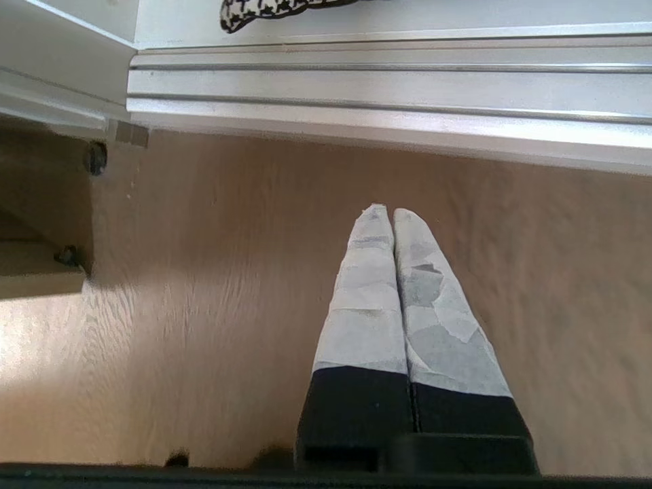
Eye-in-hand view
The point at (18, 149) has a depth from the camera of 97.7 cm.
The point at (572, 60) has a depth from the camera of 37.6 cm.
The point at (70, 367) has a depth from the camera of 88.4 cm.
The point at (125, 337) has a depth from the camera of 80.1 cm.
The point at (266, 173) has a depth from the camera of 64.0 cm.
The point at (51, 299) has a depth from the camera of 91.2 cm.
